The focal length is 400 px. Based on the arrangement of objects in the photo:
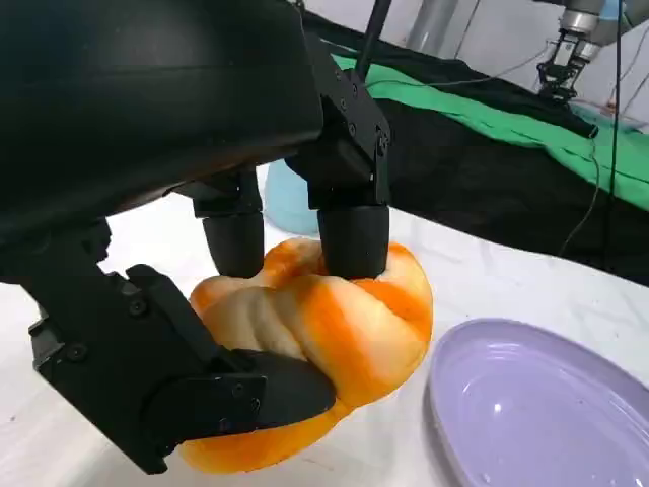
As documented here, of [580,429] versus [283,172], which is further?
[283,172]

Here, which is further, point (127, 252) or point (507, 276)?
point (507, 276)

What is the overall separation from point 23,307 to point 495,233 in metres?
0.67

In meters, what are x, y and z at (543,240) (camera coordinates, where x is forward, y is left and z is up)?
(0.696, -0.374, 0.007)

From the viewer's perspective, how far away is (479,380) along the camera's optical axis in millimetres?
276

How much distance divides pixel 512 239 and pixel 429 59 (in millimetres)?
603

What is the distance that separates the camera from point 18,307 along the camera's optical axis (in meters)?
0.23

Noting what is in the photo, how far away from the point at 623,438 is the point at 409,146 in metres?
0.52

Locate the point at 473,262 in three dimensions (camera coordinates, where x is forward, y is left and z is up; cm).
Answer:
(45.1, -16.2, -1.9)

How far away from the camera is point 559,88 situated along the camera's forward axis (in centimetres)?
104.9

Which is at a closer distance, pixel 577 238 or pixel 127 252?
pixel 127 252

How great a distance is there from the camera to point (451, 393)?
0.846 ft

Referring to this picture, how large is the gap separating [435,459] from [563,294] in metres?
0.31

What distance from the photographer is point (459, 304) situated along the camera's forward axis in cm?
37.2

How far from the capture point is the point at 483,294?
400mm

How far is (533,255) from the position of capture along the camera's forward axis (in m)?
0.52

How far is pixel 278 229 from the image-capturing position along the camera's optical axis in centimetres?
39.3
